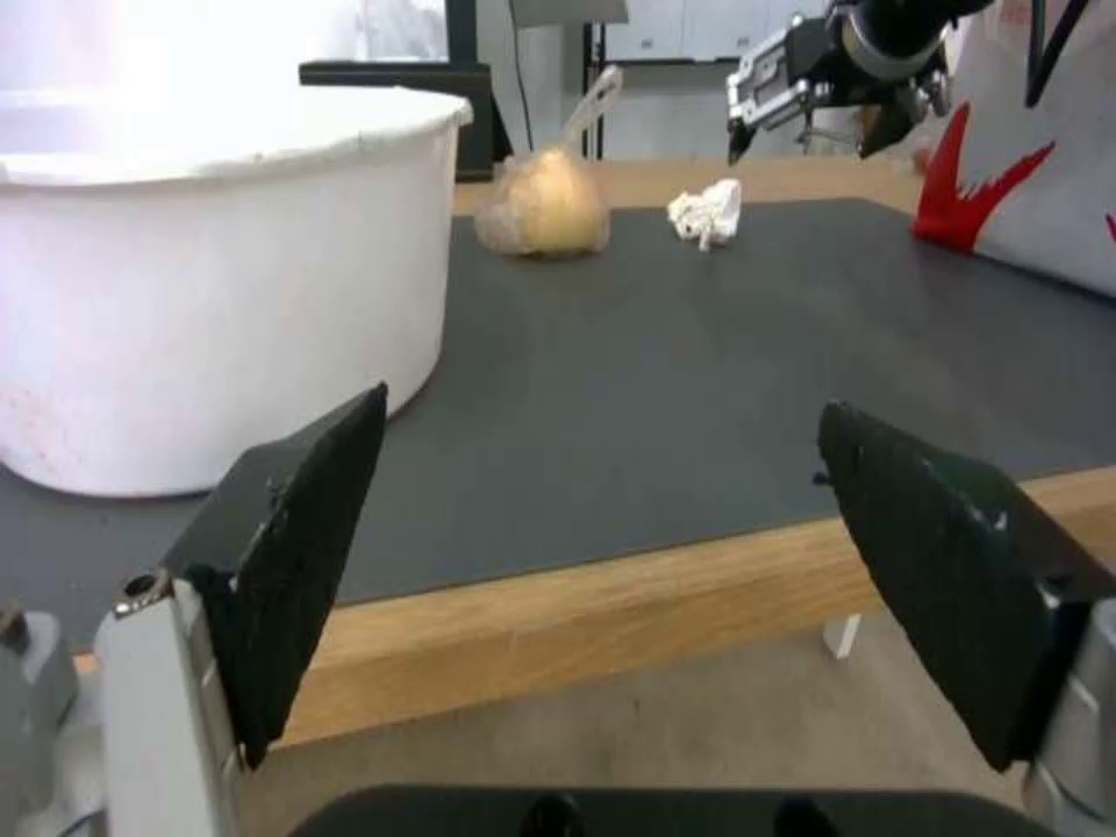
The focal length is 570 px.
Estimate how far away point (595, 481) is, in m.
0.217
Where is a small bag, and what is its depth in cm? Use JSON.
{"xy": [544, 210], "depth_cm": 40.9}
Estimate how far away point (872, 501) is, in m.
0.107
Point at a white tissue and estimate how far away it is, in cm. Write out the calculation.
Location: (707, 216)
Edges: (675, 228), (740, 207)
Apparent span = sqrt((740 - 675)^2 + (228 - 207)^2) = 68 px
Real span ≈ 5.3 cm
Distance from the camera = focal length * real span / apparent span = 570 * 5.3 / 68 = 44.4 cm
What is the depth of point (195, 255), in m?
0.163
